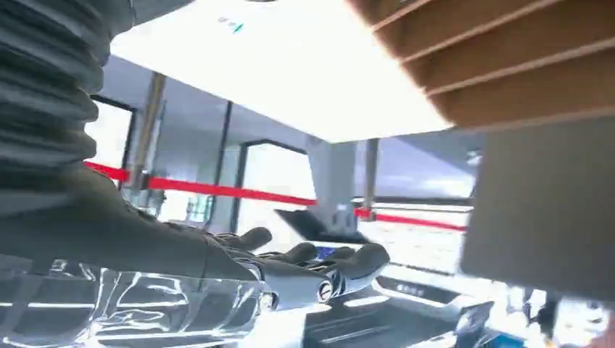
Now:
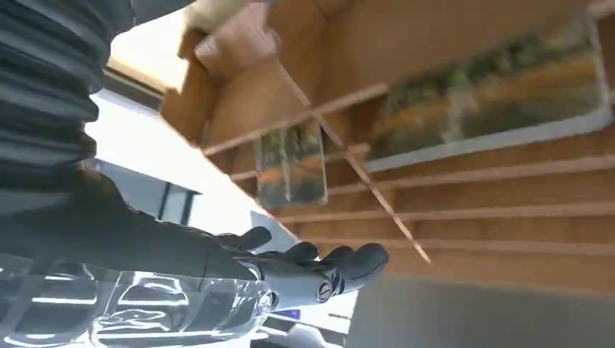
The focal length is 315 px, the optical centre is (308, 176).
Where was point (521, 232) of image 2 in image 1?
out of view
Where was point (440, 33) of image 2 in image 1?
out of view
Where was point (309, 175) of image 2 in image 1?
out of view
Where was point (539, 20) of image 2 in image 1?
out of view
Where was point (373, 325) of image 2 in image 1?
[506, 224]
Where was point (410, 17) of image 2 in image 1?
out of view
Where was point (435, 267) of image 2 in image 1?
out of view
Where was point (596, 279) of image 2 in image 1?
out of view
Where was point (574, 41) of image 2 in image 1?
out of view
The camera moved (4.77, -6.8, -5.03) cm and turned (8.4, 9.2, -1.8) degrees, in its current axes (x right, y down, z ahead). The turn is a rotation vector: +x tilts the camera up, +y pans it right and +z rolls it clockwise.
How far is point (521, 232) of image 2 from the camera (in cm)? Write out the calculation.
Match in image 1: out of view, so can't triangulate
Estimated depth: about 14.8 cm
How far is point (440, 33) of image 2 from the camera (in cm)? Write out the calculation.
Match in image 1: out of view, so can't triangulate
Estimated depth: about 10.1 cm
